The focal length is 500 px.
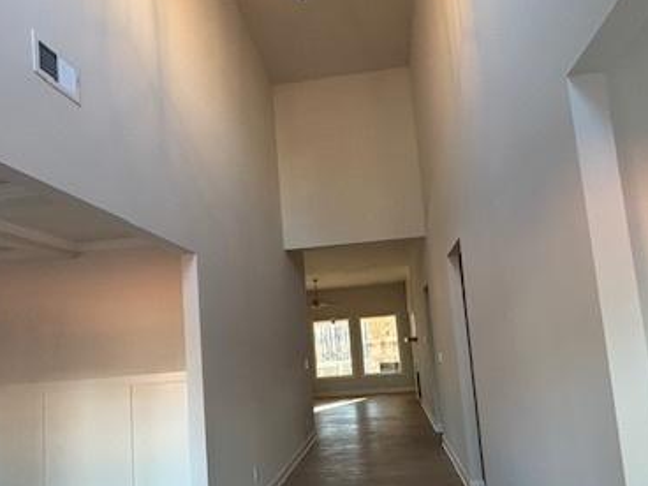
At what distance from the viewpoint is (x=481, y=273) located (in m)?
3.10

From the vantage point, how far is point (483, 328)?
3157 millimetres

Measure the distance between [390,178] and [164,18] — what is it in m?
3.48

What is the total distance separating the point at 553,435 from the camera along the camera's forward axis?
1896mm

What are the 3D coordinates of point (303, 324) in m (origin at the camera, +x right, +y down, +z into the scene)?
(-0.28, 1.20, 7.17)

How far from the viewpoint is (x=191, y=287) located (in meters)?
3.42

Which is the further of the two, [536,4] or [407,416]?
[407,416]

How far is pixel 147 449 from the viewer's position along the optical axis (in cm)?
402

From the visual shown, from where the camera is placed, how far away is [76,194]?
7.16 feet

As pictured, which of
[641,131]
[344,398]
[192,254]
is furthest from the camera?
[344,398]

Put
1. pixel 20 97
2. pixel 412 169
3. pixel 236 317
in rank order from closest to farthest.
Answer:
1. pixel 20 97
2. pixel 236 317
3. pixel 412 169

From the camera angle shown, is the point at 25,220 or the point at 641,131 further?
the point at 25,220

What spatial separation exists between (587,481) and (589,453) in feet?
0.37

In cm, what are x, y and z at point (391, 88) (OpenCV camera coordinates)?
(88, -194, 665)

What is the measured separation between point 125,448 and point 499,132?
3.67 metres

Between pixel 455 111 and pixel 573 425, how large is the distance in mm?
2406

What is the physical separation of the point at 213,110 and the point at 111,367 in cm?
231

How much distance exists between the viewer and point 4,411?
4.25 m

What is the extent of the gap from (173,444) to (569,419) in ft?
10.8

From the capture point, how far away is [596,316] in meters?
1.43

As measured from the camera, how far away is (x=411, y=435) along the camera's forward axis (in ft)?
22.7

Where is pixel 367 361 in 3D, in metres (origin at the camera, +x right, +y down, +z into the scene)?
(1.17, 3.21, 13.19)

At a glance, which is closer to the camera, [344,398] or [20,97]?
[20,97]
